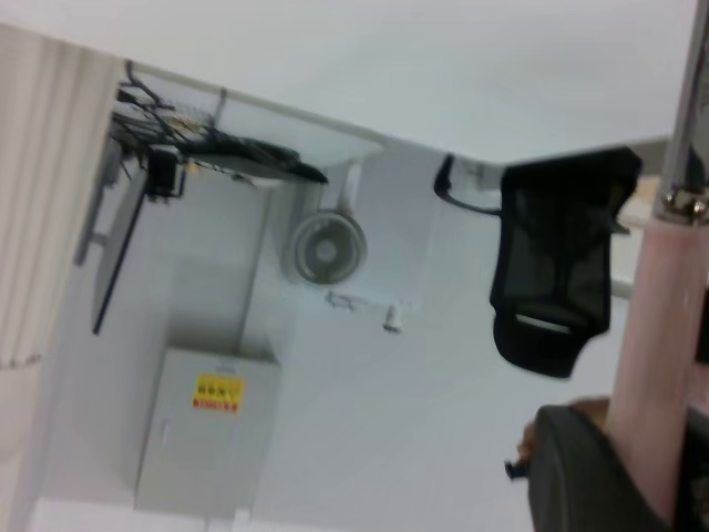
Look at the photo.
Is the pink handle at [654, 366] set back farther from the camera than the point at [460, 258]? nope
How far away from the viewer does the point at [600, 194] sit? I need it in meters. 2.377 m
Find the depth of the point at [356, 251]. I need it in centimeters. 253.9 cm
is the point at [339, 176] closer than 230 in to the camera yep
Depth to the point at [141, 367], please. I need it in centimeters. 314.3 cm
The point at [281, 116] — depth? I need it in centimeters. 120.5 cm
